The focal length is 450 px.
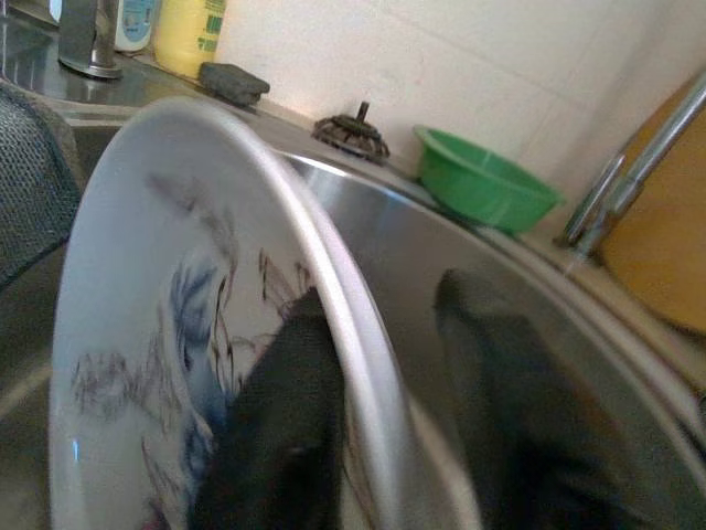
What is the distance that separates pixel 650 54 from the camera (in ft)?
1.313

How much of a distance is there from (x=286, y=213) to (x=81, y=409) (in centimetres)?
17.3

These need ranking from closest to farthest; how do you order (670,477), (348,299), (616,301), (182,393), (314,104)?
(348,299), (182,393), (670,477), (616,301), (314,104)

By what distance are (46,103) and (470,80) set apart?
33.7cm

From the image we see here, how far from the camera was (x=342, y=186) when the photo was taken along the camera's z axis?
1.157ft

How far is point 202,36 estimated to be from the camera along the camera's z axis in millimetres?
372

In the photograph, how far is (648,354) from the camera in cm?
27.1

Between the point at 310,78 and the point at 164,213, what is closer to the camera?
the point at 164,213

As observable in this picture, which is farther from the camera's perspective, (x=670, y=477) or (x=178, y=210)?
(x=670, y=477)

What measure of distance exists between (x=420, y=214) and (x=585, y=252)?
159 millimetres

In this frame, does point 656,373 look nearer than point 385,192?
Yes

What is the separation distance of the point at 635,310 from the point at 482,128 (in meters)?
0.216

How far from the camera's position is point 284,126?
0.385 m

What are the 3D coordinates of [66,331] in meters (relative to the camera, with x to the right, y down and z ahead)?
(-0.130, 0.033, 0.201)

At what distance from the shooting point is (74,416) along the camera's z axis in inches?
7.82

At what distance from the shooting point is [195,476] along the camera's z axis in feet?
0.487

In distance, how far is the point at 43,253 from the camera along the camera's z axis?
21.4 cm

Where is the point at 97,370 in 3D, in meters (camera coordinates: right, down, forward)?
(-0.112, 0.049, 0.194)

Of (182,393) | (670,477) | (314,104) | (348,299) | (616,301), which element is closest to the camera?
(348,299)

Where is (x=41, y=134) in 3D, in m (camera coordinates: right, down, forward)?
(-0.150, -0.060, 0.213)

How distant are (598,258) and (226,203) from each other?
1.183ft

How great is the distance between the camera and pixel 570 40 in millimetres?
398

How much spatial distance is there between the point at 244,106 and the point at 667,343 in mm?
367
